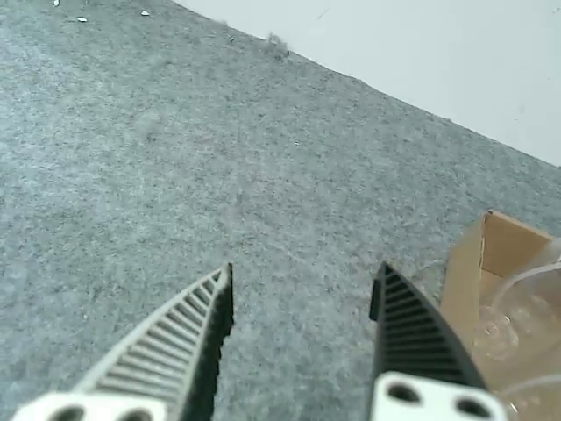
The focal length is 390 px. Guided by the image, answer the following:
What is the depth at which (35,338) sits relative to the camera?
0.199 meters

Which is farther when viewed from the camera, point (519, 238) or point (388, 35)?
point (388, 35)

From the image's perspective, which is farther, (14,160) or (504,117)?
(504,117)

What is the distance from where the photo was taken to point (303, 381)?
0.210m

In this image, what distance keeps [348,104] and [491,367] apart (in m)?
0.243

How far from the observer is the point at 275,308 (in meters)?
0.229

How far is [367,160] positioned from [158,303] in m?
0.204

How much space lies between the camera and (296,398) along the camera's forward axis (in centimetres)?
20.4

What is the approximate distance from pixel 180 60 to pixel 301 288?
22.8cm

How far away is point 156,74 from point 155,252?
16.2 cm

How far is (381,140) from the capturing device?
35.2cm

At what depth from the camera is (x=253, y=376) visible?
206 mm

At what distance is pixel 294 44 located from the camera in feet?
1.381

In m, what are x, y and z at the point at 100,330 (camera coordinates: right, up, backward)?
(-0.093, -0.061, -0.207)

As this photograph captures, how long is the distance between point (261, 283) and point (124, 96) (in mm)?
181

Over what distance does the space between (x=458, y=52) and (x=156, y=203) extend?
339 mm

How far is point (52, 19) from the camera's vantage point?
1.108ft

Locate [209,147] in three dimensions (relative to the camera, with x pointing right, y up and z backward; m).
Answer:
(-0.051, 0.048, -0.292)

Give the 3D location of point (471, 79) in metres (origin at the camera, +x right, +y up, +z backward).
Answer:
(0.199, 0.138, -0.410)

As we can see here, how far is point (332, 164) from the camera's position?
316 millimetres

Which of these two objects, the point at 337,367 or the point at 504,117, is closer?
the point at 337,367
